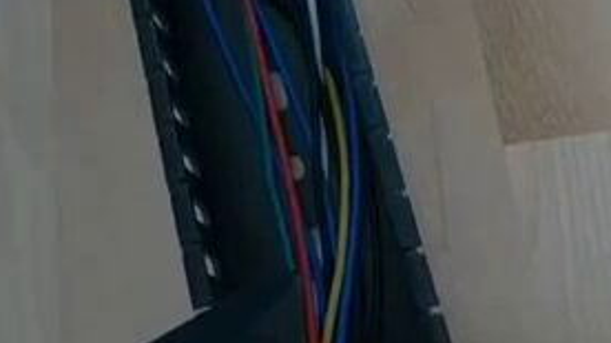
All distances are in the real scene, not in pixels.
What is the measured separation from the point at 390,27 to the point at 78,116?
3.91 inches

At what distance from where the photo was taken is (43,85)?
0.236 m

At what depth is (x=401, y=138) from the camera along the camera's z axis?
0.217 meters

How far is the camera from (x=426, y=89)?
22.0 centimetres

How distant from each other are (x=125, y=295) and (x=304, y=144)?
0.218ft

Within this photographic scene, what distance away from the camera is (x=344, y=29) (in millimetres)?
201

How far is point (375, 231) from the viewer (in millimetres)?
200

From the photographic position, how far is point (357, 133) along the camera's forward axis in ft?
0.677

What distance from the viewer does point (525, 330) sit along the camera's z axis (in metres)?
0.196

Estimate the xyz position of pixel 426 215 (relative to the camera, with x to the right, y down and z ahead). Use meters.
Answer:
(0.036, 0.013, 0.209)

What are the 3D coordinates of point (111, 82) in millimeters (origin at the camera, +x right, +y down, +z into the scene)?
(-58, -27, 234)

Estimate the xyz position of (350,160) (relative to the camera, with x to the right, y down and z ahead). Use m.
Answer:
(0.014, -0.003, 0.206)

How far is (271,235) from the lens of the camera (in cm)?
20.9

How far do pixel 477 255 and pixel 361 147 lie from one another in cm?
4.6

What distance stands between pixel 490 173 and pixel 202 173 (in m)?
0.085

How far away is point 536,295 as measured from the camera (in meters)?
0.198

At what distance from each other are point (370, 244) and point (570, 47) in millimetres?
90

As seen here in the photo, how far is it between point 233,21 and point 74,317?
98mm

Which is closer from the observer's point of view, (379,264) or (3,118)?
(379,264)
